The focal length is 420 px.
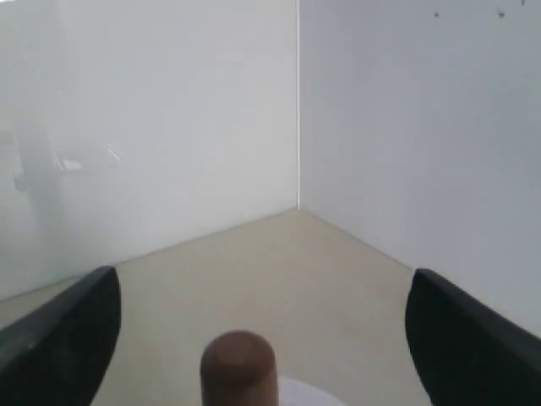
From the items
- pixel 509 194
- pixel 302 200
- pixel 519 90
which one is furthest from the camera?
pixel 302 200

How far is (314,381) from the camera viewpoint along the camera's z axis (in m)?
0.522

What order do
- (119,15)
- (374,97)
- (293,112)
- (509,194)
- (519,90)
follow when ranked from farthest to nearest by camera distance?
(293,112)
(374,97)
(119,15)
(509,194)
(519,90)

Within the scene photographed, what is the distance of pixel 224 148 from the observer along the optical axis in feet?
2.789

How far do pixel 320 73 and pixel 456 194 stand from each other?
356mm

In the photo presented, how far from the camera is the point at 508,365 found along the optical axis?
0.073 m

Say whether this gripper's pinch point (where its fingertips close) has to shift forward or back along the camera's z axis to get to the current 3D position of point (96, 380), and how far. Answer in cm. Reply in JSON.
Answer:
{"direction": "back", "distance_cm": 3.0}

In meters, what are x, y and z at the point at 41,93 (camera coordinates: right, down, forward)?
(-0.348, -0.142, 0.643)

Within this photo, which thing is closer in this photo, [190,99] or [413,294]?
[413,294]

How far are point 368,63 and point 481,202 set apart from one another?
0.294m

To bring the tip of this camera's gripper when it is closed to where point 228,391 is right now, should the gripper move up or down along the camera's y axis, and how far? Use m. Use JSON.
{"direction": "down", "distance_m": 0.026}

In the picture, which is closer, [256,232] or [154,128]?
[154,128]

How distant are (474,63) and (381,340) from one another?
398 mm

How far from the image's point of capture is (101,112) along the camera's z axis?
0.697 metres

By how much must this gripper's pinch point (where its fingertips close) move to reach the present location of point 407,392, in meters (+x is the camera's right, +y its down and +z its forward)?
(0.165, 0.214, 0.382)

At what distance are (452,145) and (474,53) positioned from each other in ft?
0.429

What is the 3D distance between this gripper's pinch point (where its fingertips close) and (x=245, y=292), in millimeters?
605

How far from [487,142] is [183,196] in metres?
0.543

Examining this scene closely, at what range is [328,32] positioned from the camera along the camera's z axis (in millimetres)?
782

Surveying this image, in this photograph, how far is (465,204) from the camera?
0.622 m

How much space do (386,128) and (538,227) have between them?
0.274 m

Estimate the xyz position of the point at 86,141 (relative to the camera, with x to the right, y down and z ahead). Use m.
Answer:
(-0.305, -0.075, 0.699)

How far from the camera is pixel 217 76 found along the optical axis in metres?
0.791

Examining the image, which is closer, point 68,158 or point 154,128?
point 68,158

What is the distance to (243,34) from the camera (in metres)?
0.794

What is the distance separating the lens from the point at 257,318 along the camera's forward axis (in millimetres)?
640

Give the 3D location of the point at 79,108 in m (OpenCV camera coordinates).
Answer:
(-0.307, -0.125, 0.677)
